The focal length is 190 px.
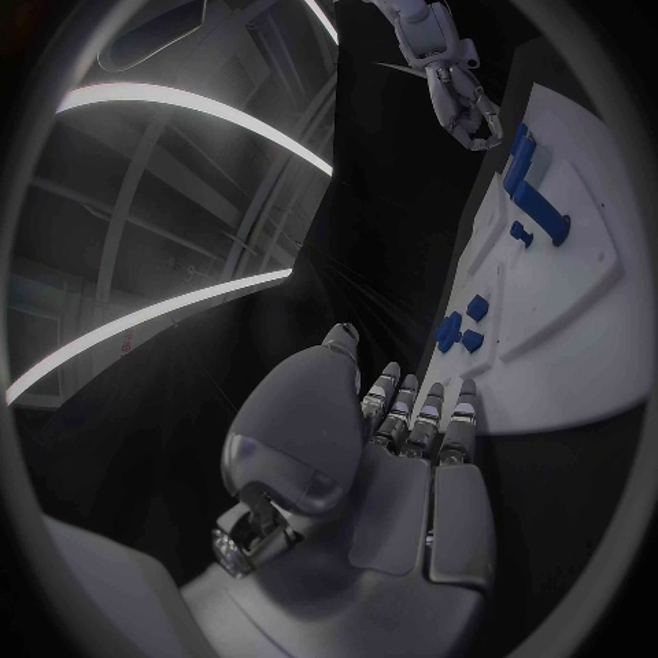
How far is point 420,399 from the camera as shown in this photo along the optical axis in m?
0.25
